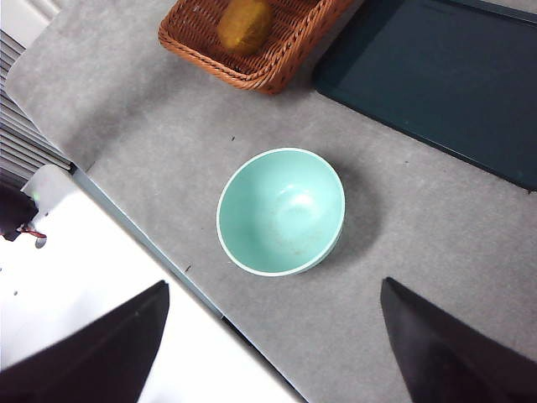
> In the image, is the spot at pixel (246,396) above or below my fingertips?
The spot at pixel (246,396) appears below the fingertips in the image.
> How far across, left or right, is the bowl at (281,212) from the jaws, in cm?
Approximately 0.6cm right.
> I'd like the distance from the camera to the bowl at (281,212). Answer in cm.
38.3cm from the camera.
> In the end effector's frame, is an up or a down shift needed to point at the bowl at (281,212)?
Move down.
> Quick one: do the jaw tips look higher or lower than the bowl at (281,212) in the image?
The jaw tips are lower in the image.
